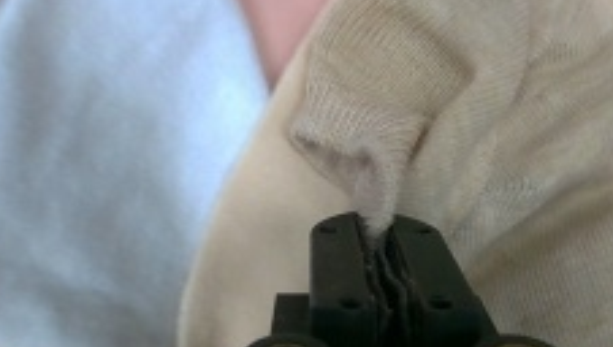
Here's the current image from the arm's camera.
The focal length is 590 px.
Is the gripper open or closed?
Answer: The gripper is closed, or very nearly so, with fabric pinched between its jaws.
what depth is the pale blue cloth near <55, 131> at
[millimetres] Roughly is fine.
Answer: 104 mm.
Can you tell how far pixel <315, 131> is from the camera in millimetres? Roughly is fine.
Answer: 96 mm.
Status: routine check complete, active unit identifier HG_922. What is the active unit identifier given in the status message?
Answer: The active unit identifier is HG_922.
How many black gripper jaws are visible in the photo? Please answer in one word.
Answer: Two
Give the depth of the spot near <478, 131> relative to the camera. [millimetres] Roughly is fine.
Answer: 115 mm.
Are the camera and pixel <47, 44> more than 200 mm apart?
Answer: Nope.
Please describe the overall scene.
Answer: The photo is a close view of soft fabrics, with beige knitted material on the right and a blurred pale blue area on the left. A black gripper at the bottom holds part of the knitted material. A small pinkish area is visible near the top.
